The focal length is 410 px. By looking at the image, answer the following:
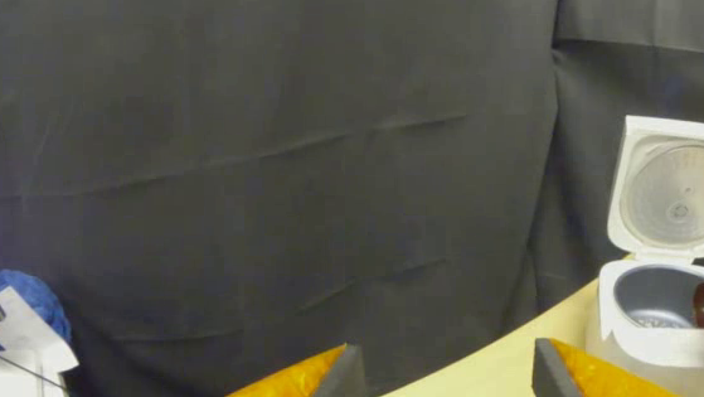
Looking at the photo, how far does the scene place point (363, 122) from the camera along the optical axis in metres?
0.796

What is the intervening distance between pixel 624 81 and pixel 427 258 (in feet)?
2.530

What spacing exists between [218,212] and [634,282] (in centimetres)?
75.0

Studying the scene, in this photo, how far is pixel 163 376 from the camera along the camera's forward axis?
74.0cm

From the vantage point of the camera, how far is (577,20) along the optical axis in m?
0.929

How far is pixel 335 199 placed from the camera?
0.823 m

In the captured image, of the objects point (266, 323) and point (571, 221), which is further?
point (571, 221)

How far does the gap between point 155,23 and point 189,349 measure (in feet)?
2.311

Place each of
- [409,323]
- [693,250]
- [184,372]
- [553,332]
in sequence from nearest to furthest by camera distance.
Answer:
[693,250] < [553,332] < [184,372] < [409,323]

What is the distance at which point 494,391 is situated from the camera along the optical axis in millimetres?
537

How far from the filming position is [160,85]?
1.949 feet

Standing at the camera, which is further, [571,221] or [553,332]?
[571,221]

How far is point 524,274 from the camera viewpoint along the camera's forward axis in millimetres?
1216

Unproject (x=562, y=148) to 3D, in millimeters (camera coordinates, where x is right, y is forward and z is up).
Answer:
(629, 1076, 169)

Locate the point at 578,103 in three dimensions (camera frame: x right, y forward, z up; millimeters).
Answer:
(649, 995, 311)

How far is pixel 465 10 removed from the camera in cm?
81.3

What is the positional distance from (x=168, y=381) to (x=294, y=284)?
1.352ft

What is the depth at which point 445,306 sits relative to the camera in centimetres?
108.4

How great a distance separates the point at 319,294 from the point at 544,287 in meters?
0.813

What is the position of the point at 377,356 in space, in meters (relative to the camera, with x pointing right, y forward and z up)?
(0.048, 1.023, -0.489)

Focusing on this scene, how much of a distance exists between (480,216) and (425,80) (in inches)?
17.69

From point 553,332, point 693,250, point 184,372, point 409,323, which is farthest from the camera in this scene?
point 409,323

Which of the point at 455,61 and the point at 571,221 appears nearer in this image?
the point at 455,61
